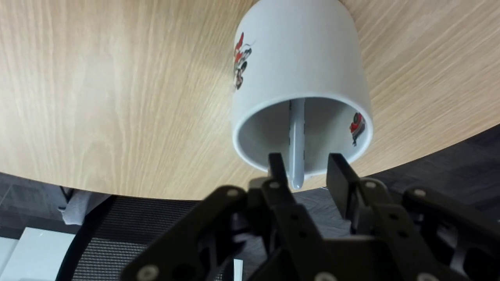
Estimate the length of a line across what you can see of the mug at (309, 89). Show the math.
Physical size ≈ 8.1 cm
Edge pixels: (235, 89), (368, 89)
Apparent size = 368 − 235 = 133 px
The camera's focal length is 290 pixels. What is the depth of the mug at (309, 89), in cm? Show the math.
Distance from the camera = focal length × physical size / apparent size = 290 × 8.1 / 133 = 17.7 cm
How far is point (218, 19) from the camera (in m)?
0.221
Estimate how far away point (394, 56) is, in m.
0.249
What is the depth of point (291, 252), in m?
0.080
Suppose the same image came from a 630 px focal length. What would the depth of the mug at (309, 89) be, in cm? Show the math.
Distance from the camera = focal length × physical size / apparent size = 630 × 8.1 / 133 = 38.4 cm
